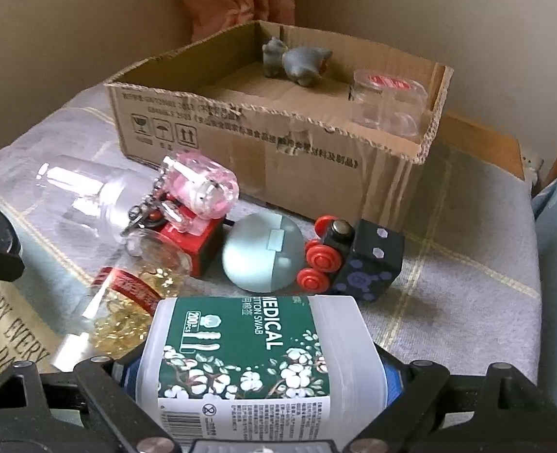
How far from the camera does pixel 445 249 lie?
0.26 metres

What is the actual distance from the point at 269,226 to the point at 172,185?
0.07 metres

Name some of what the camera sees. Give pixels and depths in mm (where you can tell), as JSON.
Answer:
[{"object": "mint round case", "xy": [261, 256], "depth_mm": 216}, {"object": "small clear jar", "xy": [387, 105]}, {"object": "grey animal figurine", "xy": [295, 59], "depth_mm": 382}, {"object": "pink keychain", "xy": [203, 190], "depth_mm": 208}, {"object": "white cotton swab box", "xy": [247, 343], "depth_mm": 106}]

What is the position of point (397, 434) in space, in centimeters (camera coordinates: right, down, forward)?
(2.3, 3.8, 5.8)

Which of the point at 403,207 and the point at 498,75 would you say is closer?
the point at 403,207

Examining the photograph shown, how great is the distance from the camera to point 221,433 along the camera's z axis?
9.4 centimetres

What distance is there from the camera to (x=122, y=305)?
165 millimetres

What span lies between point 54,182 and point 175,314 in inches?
7.29

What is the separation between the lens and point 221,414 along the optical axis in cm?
9.3

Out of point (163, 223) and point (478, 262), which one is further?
point (478, 262)

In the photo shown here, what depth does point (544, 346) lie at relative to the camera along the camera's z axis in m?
0.36

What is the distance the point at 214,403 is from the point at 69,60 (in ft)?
2.35

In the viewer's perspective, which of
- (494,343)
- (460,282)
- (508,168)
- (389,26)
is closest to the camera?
(494,343)

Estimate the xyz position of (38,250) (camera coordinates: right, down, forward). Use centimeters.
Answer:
(-18.8, 1.5, 23.9)

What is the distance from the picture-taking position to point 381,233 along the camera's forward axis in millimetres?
196

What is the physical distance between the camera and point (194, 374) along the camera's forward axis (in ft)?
0.32

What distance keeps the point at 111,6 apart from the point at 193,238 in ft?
2.12

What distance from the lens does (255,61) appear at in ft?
1.49
